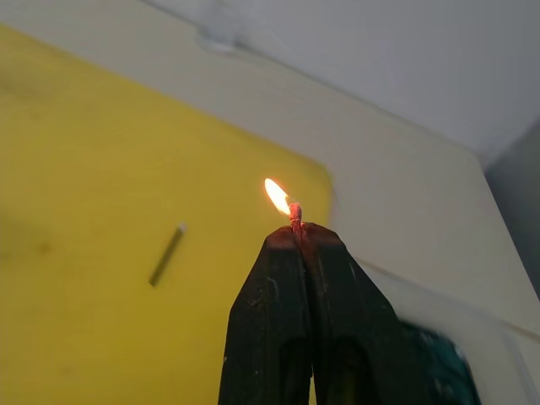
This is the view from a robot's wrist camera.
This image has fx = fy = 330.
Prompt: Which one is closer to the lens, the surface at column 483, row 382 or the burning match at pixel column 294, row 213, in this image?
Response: burning match at pixel column 294, row 213

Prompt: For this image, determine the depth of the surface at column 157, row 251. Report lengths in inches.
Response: 10.3

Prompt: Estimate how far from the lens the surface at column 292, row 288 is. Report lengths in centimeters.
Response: 6.7

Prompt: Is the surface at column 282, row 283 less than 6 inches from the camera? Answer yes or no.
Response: yes

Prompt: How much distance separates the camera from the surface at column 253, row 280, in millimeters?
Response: 72

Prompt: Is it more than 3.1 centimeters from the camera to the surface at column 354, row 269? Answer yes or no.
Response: yes

